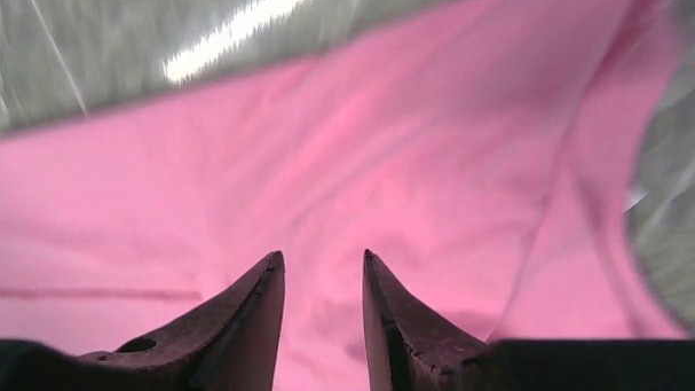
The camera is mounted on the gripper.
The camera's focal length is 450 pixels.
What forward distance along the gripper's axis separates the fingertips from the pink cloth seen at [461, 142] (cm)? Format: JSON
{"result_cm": 6.8}
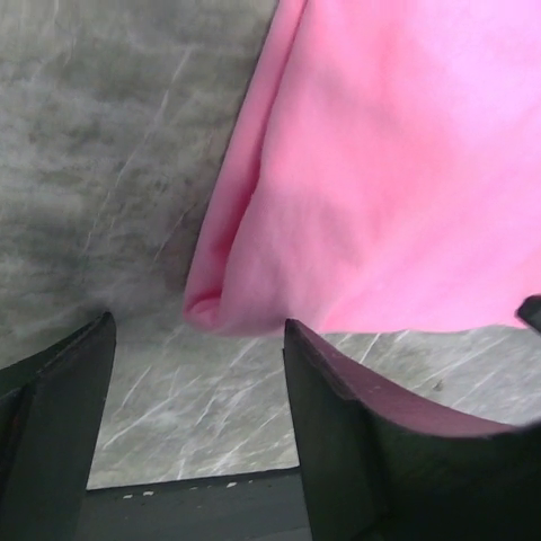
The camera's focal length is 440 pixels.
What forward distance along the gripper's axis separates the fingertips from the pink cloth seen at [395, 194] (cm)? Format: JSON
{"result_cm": 3.5}
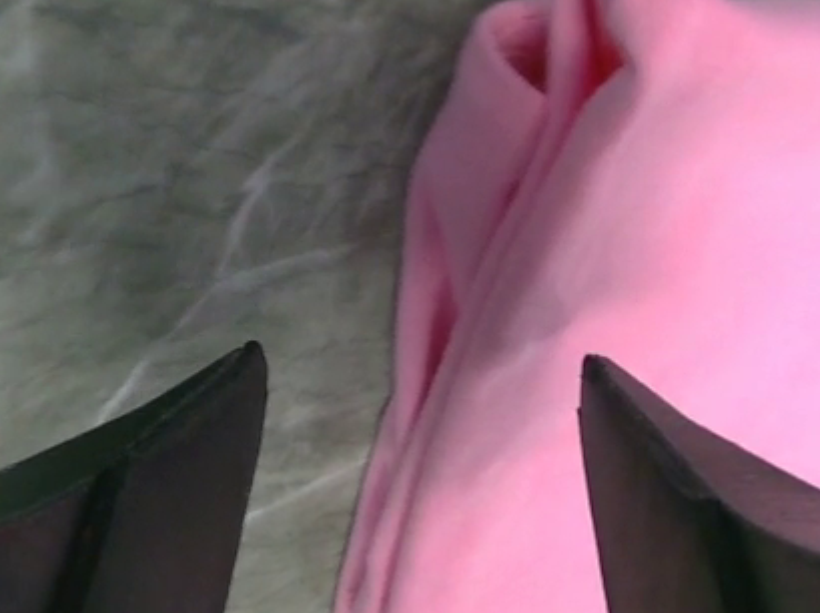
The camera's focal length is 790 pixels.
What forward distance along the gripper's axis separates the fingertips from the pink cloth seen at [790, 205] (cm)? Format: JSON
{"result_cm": 4.4}
